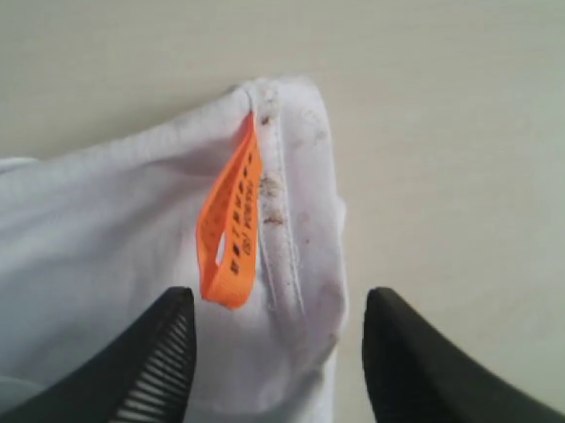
point 514,288 or point 379,343 nearer camera	point 379,343
point 304,134 or point 207,260 nearer camera	point 207,260
depth reading for point 286,328	15.8 centimetres
depth to point 318,105	16.1 centimetres
point 286,328 to point 304,134 dist	6.4 centimetres
